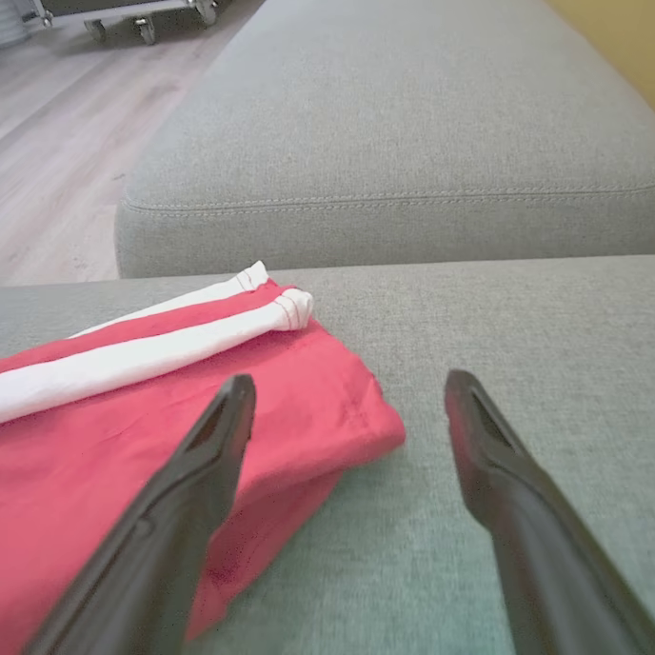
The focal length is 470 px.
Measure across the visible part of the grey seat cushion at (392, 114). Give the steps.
Real span ~ 49.7 cm
Opposite edges: (162, 125), (644, 103)
Apparent span = sqrt((644 - 162)**2 + (125 - 103)**2) = 483 px
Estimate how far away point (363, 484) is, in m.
0.170
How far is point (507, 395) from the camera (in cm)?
19.3
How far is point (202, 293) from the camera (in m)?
0.252
